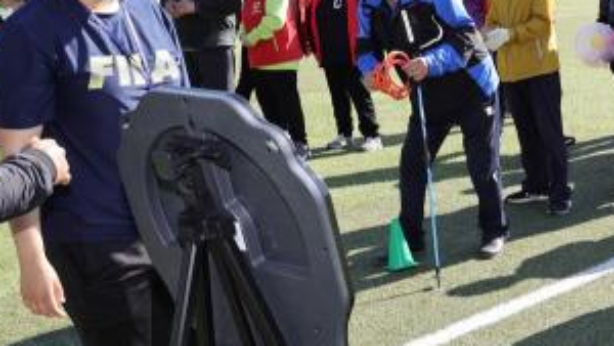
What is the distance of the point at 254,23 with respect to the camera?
964 cm

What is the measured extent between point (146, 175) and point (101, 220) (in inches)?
33.5

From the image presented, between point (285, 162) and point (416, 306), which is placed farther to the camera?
point (416, 306)

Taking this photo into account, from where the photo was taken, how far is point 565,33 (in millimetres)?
18574

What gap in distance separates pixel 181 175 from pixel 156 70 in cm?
121

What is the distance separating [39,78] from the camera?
327 cm

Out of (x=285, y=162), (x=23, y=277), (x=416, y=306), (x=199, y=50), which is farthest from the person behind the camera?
(x=199, y=50)

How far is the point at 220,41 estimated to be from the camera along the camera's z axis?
8905mm

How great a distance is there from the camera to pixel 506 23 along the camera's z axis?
282 inches

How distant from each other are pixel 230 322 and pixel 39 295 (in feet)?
2.61

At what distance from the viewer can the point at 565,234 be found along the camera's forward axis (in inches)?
266

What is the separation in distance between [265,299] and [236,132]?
0.44 meters

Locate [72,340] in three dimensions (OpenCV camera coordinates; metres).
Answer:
(-1.24, 0.89, 5.60)

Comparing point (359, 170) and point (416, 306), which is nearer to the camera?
point (416, 306)

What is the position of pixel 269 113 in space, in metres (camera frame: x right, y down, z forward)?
(-0.36, -0.58, 10.02)

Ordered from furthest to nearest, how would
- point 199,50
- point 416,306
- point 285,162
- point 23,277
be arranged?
point 199,50, point 416,306, point 23,277, point 285,162

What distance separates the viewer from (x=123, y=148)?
2.64 metres

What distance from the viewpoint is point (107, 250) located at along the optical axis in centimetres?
344

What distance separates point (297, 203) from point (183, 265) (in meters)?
0.46

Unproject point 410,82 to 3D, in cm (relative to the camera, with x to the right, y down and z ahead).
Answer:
(63, -55, 611)

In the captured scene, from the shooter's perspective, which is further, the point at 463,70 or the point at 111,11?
the point at 463,70

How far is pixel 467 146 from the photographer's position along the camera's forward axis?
251 inches

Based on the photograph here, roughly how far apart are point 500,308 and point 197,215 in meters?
3.40
